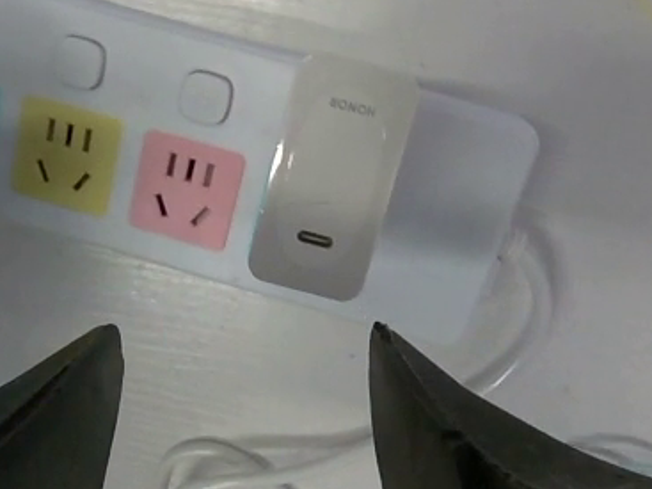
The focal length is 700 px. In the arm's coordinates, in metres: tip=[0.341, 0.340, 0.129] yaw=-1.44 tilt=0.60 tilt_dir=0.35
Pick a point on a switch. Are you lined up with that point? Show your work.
Switch: at (352, 109)
Going straight down, the gripper lands at: (302, 220)
Gap right in the picture ~ 0.021 m
Gap up in the picture ~ 0.048 m
Picture right, in the arm's axes = (cos(yaw), sin(yaw)) = (cos(-1.44), sin(-1.44)) = (0.130, -0.991)
Picture up, in the arm's axes = (-sin(yaw), cos(yaw)) = (0.991, 0.130)
Move = gap right * picture right + gap up * picture up = 0.021 * (0.130, -0.991) + 0.048 * (0.991, 0.130) = (0.050, -0.015) m
Target = tip + move = (0.341, 0.340) + (0.050, -0.015) = (0.391, 0.325) m
Distance to move = sqrt(0.050**2 + (-0.015)**2) = 0.052 m
Lined up (within 0.02 m)? 0.052 >= 0.02, so no
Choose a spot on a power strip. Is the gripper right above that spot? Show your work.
Power strip: at (64, 100)
Going straight down, the gripper lands at: (302, 220)
Gap right in the picture ~ -0.072 m
Gap up in the picture ~ 0.046 m
Picture right, in the arm's axes = (cos(yaw), sin(yaw)) = (cos(-1.44), sin(-1.44)) = (0.130, -0.991)
Picture up, in the arm's axes = (-sin(yaw), cos(yaw)) = (0.991, 0.130)
Move = gap right * picture right + gap up * picture up = -0.072 * (0.130, -0.991) + 0.046 * (0.991, 0.130) = (0.036, 0.077) m
Target = tip + move = (0.341, 0.340) + (0.036, 0.077) = (0.377, 0.417) m
Distance to move = sqrt(0.036**2 + 0.077**2) = 0.085 m
Lined up (within 0.02 m)? 0.085 >= 0.02, so no
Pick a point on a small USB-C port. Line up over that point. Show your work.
Small USB-C port: at (313, 239)
Going straight down, the gripper lands at: (302, 220)
Gap right in the picture ~ 0.013 m
Gap up in the picture ~ 0.016 m (measured in the arm's xy plane; from this camera angle, the point appears below the landing spot)
Picture right, in the arm's axes = (cos(yaw), sin(yaw)) = (cos(-1.44), sin(-1.44)) = (0.130, -0.991)
Picture up, in the arm's axes = (-sin(yaw), cos(yaw)) = (0.991, 0.130)
Move = gap right * picture right + gap up * picture up = 0.013 * (0.130, -0.991) + 0.016 * (0.991, 0.130) = (0.018, -0.011) m
Target = tip + move = (0.341, 0.340) + (0.018, -0.011) = (0.359, 0.329) m
Distance to move = sqrt(0.018**2 + (-0.011)**2) = 0.021 m
Lined up before the move (within 0.02 m)? 0.021 >= 0.02, so no
